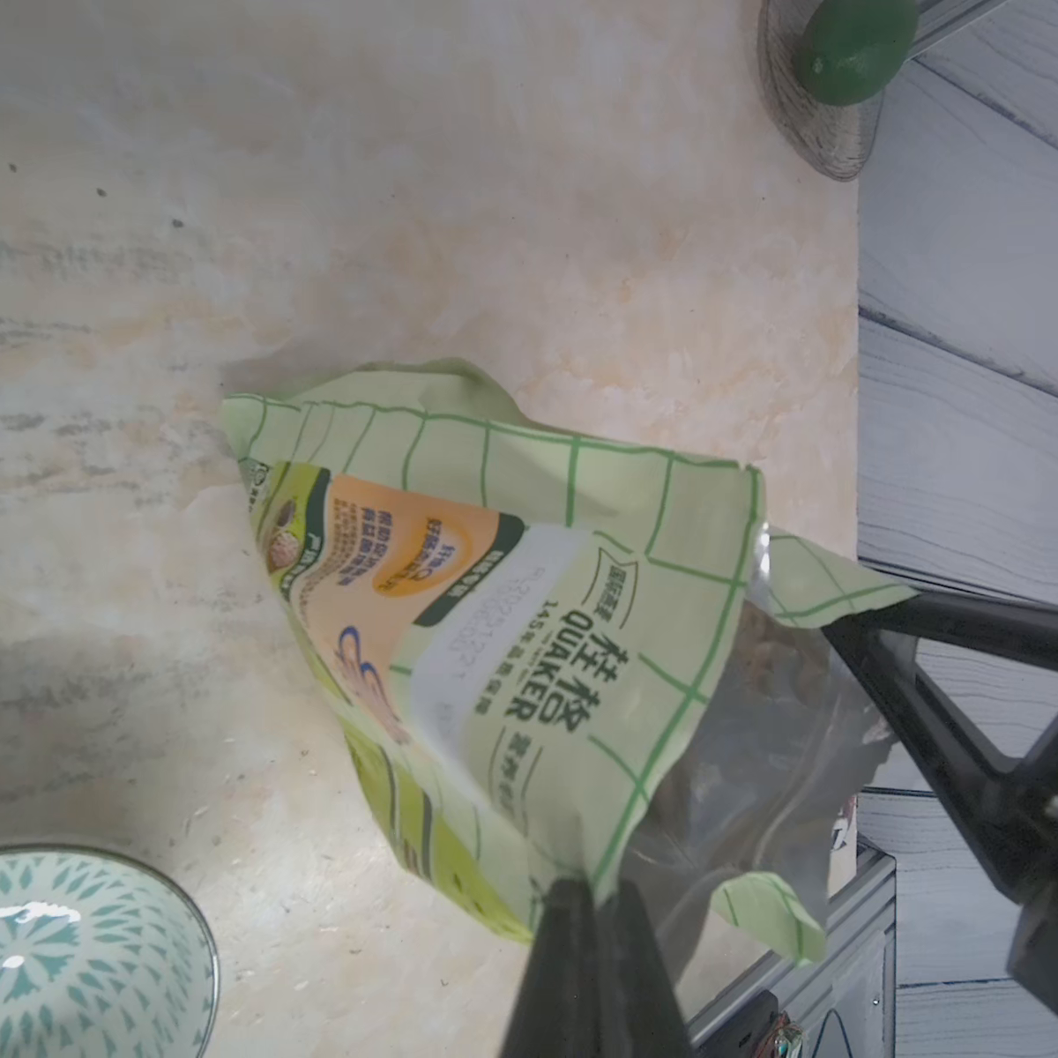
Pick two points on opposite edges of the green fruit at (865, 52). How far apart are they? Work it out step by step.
Real size: about 7.2 cm
Endpoints: (796, 52), (907, 52)
Size in the image = 907 - 796 = 111 px
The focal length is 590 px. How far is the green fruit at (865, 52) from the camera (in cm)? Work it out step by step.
Depth = focal length * real size / size in the image = 590 * 7.2 / 111 = 38.3 cm
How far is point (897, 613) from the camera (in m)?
0.15
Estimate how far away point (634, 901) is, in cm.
8.6
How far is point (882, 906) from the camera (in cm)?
57.1
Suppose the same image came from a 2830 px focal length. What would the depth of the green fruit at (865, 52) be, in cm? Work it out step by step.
Depth = focal length * real size / size in the image = 2830 * 7.2 / 111 = 183.6 cm
